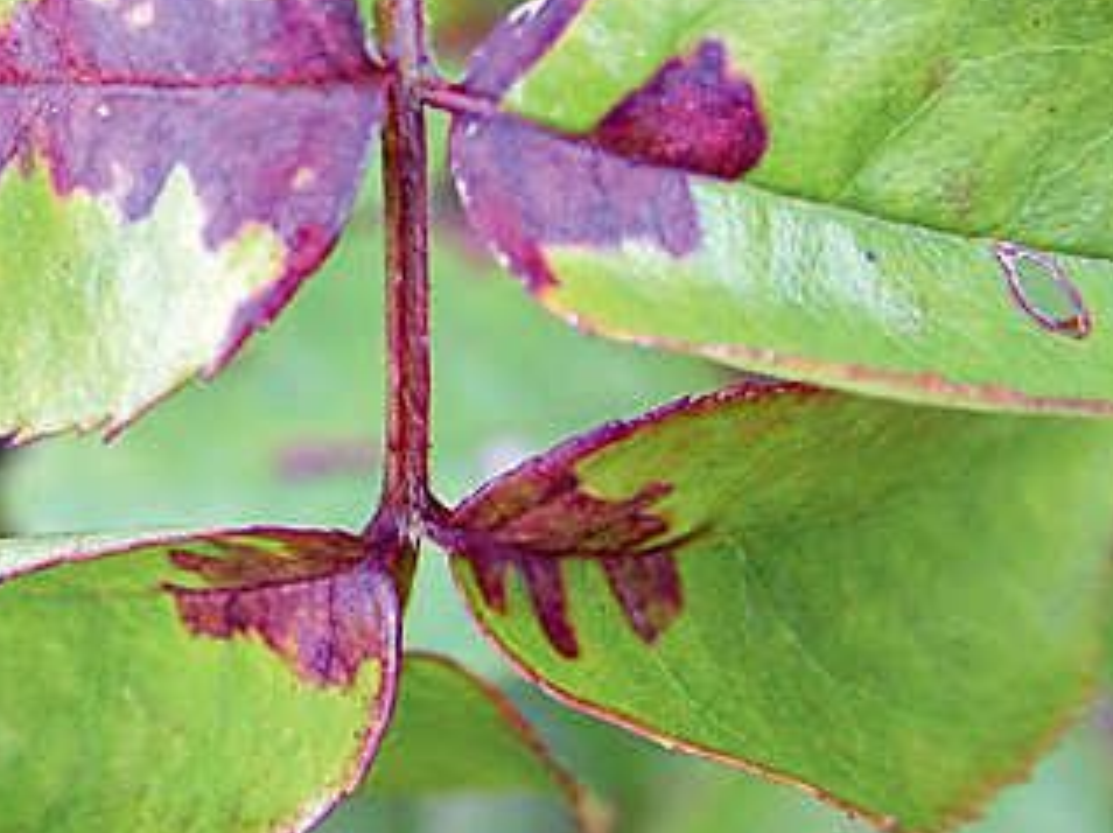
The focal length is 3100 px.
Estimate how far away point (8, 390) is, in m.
0.121
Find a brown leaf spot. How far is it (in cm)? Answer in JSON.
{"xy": [292, 600], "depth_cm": 12.3}
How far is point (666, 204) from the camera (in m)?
0.121
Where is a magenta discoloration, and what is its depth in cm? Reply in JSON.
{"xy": [148, 99], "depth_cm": 12.6}
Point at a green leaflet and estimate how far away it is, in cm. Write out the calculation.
Pixel: (810, 589)
Edge pixels: (460, 561), (1097, 610)
Size in pixels = sqrt((1097 - 460)**2 + (610 - 561)**2) = 639 px
Real size ~ 2.6 cm
Depth = focal length * real size / size in pixels = 3100 * 2.6 / 639 = 12.6 cm
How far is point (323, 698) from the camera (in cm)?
12.0
